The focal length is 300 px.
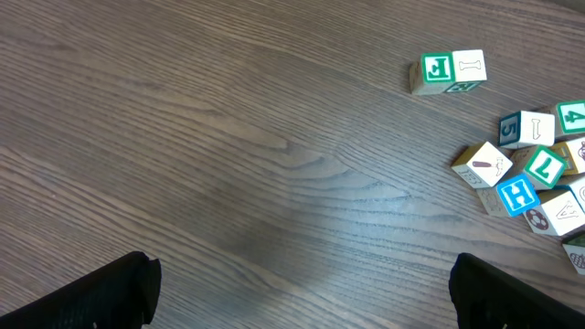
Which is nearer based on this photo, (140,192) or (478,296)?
(478,296)

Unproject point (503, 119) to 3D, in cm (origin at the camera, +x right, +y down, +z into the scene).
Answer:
(20.9, -4.6, 29.4)

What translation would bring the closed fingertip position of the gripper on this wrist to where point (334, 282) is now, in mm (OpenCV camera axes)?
(39, 78, 187)

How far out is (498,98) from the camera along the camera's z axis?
0.30 meters

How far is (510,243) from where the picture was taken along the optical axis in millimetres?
285

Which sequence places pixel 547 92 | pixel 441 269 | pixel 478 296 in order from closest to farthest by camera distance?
1. pixel 478 296
2. pixel 441 269
3. pixel 547 92

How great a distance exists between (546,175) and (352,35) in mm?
227

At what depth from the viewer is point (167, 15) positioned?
0.32 metres

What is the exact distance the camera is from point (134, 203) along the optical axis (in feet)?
0.97

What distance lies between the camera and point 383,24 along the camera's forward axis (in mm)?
318

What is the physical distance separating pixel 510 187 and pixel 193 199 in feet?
0.97

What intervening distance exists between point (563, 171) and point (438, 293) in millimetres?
161

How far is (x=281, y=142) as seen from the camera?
0.989 feet

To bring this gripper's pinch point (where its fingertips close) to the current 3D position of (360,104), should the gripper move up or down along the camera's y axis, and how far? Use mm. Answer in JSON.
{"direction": "up", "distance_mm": 96}

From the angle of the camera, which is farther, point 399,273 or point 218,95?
point 218,95

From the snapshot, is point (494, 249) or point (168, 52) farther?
point (168, 52)

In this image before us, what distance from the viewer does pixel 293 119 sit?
305mm

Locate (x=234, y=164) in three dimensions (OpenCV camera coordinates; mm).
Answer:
(-60, 0, 299)

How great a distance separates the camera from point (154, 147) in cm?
30.3

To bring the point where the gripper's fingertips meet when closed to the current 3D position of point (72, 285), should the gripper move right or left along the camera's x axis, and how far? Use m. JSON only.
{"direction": "left", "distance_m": 0.052}

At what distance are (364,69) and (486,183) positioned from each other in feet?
0.53

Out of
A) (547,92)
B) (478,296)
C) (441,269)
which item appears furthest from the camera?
(547,92)

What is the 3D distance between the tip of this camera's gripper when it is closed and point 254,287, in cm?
20.8

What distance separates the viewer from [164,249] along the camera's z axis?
0.29 m

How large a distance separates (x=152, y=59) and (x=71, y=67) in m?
0.09

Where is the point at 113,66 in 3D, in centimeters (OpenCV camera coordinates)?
(-19.4, -10.7, 31.6)

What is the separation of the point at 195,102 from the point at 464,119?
0.914ft
